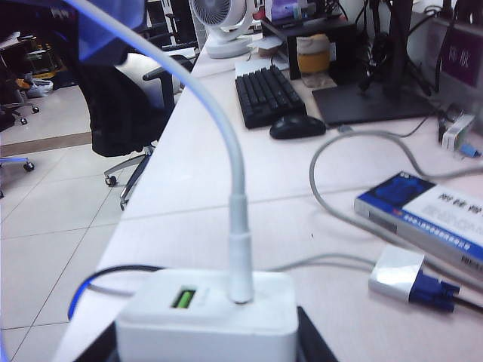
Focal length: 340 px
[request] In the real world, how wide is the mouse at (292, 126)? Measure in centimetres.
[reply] 4.6cm
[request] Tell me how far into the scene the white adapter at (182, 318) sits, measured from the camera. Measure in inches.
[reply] 3.2in
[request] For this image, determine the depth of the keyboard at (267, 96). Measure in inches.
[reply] 32.4in
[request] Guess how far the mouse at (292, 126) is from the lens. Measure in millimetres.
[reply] 674mm
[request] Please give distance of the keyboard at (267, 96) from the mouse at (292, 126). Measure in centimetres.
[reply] 18.1cm
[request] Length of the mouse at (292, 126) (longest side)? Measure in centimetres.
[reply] 10.4cm
